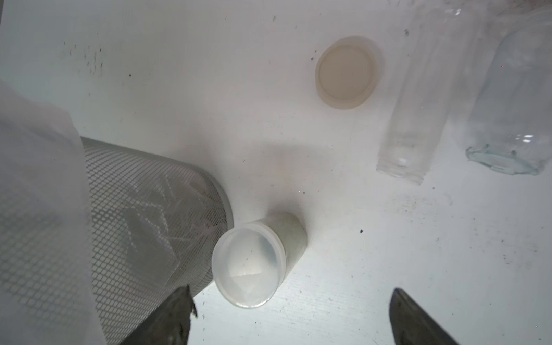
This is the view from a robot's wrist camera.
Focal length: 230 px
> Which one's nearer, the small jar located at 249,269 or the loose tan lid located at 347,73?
small jar
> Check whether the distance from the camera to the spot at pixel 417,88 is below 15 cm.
nope
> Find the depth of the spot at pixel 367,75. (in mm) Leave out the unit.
299
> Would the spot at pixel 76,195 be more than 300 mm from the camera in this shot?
nope
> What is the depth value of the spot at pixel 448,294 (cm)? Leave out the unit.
25.9
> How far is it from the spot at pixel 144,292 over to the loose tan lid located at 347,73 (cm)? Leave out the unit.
31.8
